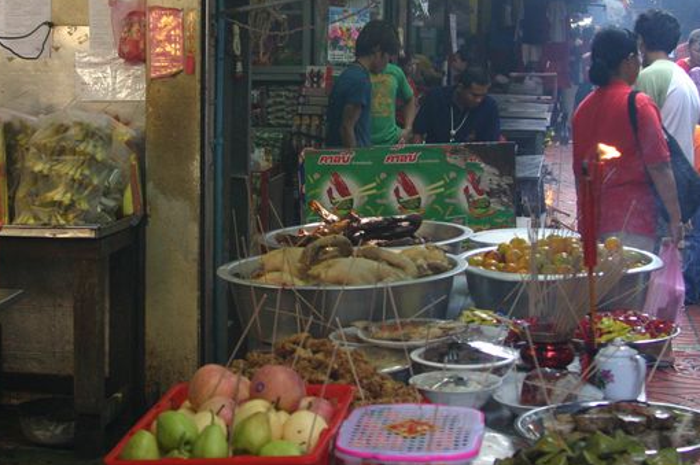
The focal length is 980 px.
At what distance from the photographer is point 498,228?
661 cm

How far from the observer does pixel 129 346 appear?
638cm

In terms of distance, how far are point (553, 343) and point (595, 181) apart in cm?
63

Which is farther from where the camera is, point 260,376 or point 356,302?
point 356,302

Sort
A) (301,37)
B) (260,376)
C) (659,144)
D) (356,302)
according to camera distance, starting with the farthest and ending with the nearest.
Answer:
(301,37)
(659,144)
(356,302)
(260,376)

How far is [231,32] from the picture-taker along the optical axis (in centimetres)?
675

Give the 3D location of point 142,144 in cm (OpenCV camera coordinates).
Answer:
(-137, -58, 634)

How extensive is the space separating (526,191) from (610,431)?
7972 millimetres

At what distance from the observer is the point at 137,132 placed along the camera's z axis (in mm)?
6327

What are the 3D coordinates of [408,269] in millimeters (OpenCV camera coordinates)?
(268, 171, 4572)

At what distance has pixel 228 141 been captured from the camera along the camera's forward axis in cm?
693

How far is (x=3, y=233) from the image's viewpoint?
552cm

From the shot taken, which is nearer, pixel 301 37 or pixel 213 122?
pixel 213 122

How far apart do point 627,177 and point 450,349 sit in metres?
2.85

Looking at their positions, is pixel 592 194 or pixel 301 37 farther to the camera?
pixel 301 37

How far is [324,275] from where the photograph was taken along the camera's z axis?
14.5 feet

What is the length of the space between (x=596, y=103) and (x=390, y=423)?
156 inches

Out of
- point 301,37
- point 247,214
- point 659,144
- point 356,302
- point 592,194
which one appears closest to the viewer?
point 592,194

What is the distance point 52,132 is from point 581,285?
3302 mm

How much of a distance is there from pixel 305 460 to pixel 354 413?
491mm

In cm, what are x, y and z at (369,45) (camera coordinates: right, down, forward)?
(17, -158, 823)

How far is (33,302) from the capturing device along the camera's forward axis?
6579 mm

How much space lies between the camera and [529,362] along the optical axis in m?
3.77
